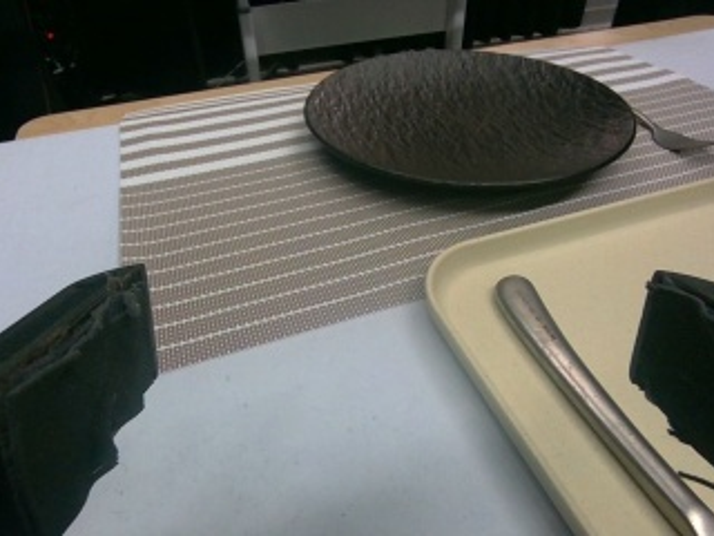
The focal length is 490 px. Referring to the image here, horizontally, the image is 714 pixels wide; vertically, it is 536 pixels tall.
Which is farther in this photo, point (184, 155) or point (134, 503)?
point (184, 155)

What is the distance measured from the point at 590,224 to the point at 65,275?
0.846 feet

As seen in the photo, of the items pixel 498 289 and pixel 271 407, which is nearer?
pixel 271 407

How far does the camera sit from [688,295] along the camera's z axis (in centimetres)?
7.7

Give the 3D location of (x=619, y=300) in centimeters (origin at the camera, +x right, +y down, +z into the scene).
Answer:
(11.3, 1.4, 21.0)

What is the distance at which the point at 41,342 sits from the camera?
0.061 m

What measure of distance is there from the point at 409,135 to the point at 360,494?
0.231 m

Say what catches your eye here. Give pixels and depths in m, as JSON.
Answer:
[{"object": "knife handle", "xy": [592, 403], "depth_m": 0.168}]

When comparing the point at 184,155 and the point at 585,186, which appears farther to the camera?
the point at 184,155

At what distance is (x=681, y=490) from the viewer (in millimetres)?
146

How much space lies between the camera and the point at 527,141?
1.009 ft

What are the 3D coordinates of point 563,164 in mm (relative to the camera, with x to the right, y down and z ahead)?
(117, -59, 277)

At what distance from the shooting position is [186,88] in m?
1.574

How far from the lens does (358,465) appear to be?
160 millimetres

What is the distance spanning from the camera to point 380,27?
169.3 cm

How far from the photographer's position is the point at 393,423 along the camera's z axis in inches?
6.74

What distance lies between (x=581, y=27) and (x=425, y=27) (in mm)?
1219

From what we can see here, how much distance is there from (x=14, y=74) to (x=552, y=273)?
1.333 metres
